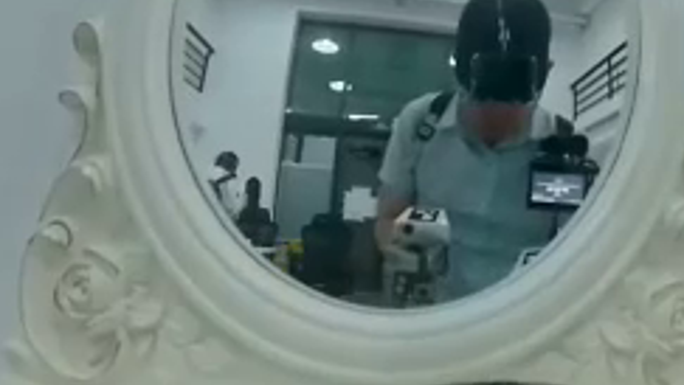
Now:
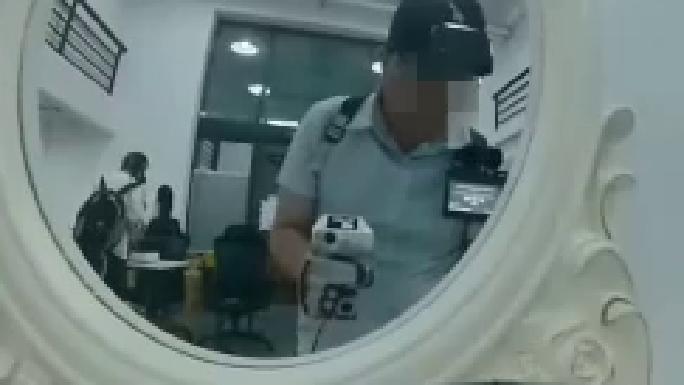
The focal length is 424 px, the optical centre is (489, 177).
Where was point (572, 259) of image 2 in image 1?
[671, 223]
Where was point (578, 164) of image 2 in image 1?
[676, 135]
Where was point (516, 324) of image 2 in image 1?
[620, 280]
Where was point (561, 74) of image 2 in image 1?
[657, 49]
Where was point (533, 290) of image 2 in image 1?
[637, 249]
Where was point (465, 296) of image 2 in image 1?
[577, 251]
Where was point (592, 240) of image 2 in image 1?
out of view
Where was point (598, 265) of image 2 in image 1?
out of view
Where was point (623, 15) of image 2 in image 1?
out of view
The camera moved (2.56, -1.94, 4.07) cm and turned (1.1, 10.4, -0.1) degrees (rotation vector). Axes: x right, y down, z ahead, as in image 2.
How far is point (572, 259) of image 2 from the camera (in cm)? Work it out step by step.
Match in image 1: (671, 223)
Lens distortion: too large to triangulate
Estimated depth ≈ 33.3 cm
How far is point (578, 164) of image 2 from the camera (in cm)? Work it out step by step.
Match in image 1: (676, 135)
Lens distortion: too large to triangulate
Estimated depth ≈ 35.0 cm
